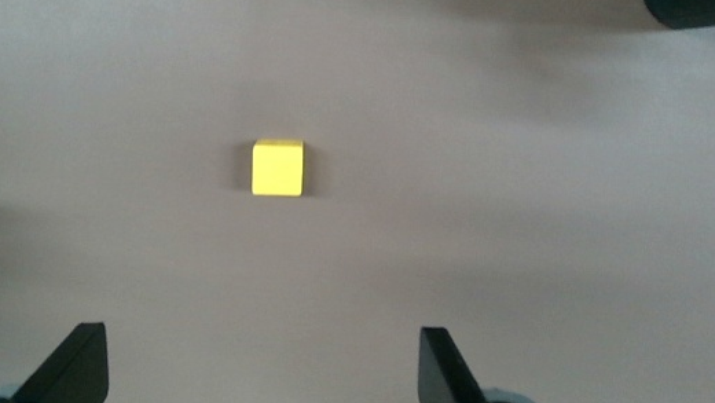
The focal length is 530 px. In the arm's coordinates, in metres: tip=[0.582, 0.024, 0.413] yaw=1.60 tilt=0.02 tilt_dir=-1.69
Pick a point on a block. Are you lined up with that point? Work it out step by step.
Block: at (278, 169)
Going straight down, the gripper lands at: (295, 165)
Gap right in the picture: about -0.017 m
Gap up in the picture: about -0.005 m
Picture right, in the arm's axes = (cos(yaw), sin(yaw)) = (cos(1.60), sin(1.60)) = (-0.029, 1.000)
Picture up, in the arm's axes = (-sin(yaw), cos(yaw)) = (-1.000, -0.029)
Move = gap right * picture right + gap up * picture up = -0.017 * (-0.029, 1.000) + (-0.005) * (-1.000, -0.029) = (0.005, -0.017) m
Goal = tip + move = (0.582, 0.024) + (0.005, -0.017) = (0.587, 0.007) m
Length of the move = sqrt(0.005^2 + (-0.017)^2) = 0.018 m
Lined up (within 0.02 m)? 0.018 < 0.02, so yes
